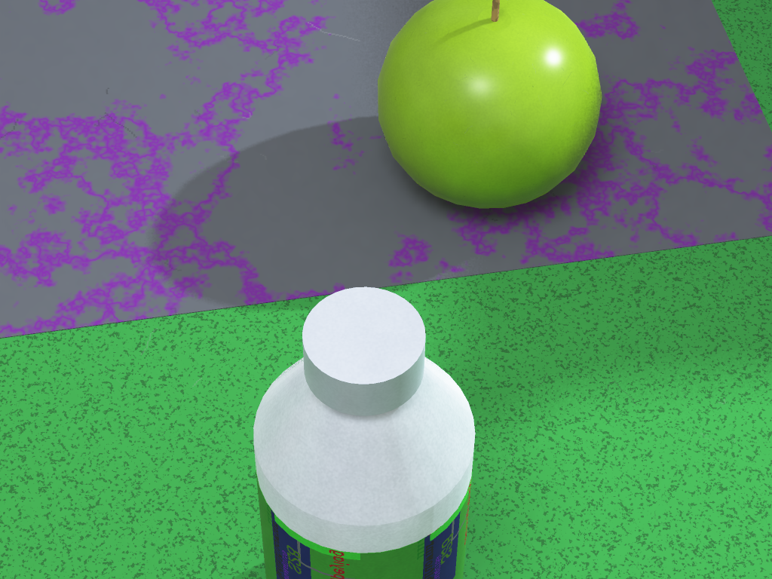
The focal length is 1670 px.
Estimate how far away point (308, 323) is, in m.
0.41
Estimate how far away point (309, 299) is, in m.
0.58
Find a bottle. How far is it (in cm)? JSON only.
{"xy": [364, 450], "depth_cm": 41.1}
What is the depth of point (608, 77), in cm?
65.7
